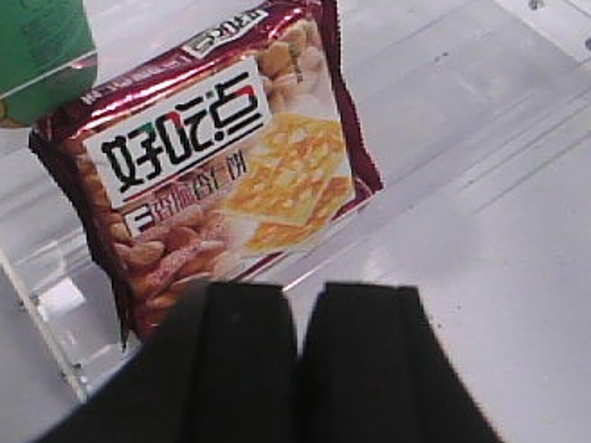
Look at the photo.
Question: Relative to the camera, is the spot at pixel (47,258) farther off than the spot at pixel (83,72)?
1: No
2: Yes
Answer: 2: Yes

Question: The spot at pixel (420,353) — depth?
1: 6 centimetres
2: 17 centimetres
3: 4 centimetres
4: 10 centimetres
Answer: 4: 10 centimetres

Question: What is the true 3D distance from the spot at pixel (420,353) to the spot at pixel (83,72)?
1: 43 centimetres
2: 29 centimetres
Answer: 2: 29 centimetres

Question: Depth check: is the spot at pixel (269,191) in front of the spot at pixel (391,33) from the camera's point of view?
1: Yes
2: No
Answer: 1: Yes

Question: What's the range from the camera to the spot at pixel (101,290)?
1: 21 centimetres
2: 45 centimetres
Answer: 2: 45 centimetres

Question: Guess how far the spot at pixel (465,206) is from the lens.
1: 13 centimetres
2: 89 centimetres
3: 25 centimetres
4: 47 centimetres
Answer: 4: 47 centimetres

